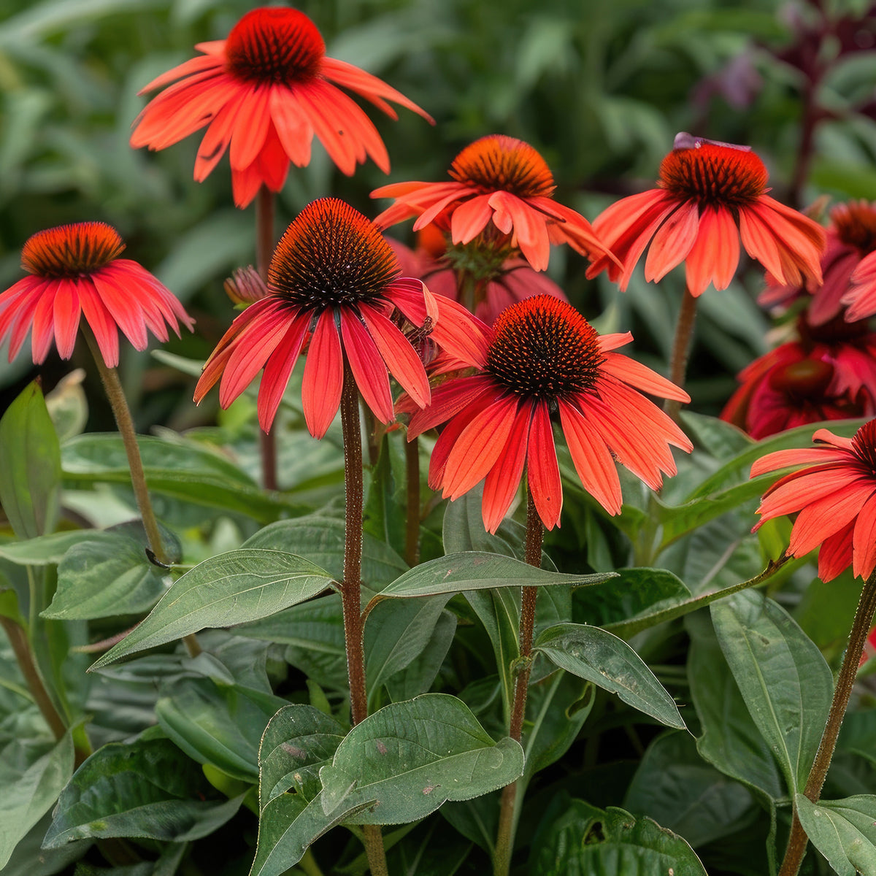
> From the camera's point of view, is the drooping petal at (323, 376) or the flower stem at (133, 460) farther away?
the flower stem
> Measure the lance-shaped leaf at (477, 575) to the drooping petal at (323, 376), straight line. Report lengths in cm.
~7.5 centimeters
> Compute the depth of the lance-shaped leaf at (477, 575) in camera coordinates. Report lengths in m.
~0.429 meters
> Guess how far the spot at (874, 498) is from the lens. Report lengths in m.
~0.434 meters
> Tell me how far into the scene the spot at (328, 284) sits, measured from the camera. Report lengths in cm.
~43.8 centimeters
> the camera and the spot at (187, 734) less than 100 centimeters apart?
yes
